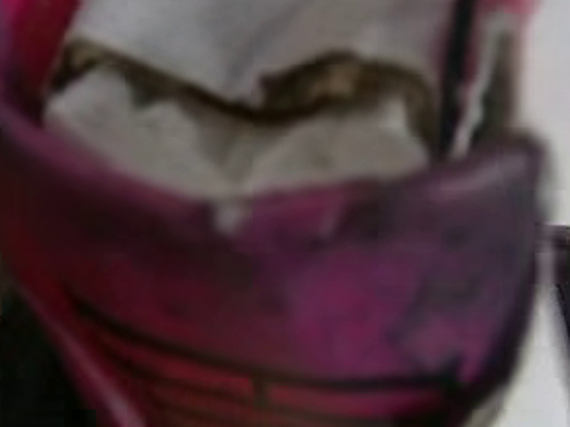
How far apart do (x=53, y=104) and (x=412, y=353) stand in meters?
0.035

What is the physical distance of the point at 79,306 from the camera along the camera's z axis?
6.2 cm

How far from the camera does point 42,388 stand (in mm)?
67

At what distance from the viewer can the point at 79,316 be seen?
0.063 m

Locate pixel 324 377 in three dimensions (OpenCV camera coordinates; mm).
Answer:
(3, 13, 62)

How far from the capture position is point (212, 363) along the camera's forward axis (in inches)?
2.42

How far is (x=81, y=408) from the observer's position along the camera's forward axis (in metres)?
0.073

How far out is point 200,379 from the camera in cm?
6.3

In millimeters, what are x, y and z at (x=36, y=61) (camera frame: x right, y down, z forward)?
(-20, -13, 63)

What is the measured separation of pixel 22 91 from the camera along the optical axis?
6.2 cm

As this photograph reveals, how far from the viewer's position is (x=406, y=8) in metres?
0.063

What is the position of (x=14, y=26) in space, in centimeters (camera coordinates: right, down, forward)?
(-2.2, -1.6, 6.3)

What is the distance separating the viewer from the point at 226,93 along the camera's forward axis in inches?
2.45
